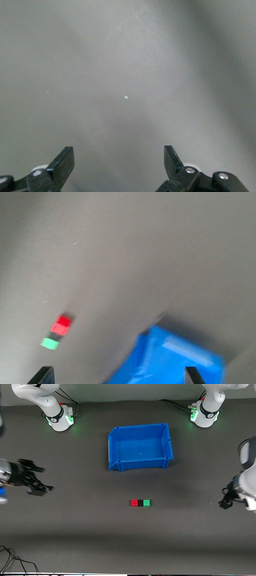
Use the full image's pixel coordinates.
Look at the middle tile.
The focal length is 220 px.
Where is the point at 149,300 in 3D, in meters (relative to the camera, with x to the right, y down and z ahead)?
(0.050, 0.030, 0.516)

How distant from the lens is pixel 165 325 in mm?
548

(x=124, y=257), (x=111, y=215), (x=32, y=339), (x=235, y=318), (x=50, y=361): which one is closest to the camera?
(x=111, y=215)

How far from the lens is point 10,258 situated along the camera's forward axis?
1.563 feet

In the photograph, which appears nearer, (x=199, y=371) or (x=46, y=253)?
(x=46, y=253)

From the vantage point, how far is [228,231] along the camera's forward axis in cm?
44.2

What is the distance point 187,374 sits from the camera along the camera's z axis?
135mm

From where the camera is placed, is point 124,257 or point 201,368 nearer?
point 124,257

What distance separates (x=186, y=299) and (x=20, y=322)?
0.41m

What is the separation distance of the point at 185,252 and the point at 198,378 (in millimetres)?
366

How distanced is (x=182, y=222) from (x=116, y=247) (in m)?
0.14

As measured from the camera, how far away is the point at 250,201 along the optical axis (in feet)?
1.36

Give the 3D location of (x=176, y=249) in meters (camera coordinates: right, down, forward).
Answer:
(0.100, -0.080, 0.461)

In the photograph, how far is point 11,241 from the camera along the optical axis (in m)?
0.46

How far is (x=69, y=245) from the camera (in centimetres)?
46.2

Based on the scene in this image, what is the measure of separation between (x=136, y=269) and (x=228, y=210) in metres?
0.21

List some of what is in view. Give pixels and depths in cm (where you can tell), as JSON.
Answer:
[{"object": "green cube", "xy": [50, 343]}, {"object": "red cube", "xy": [62, 324], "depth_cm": 54.9}]

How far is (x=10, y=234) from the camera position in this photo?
454mm
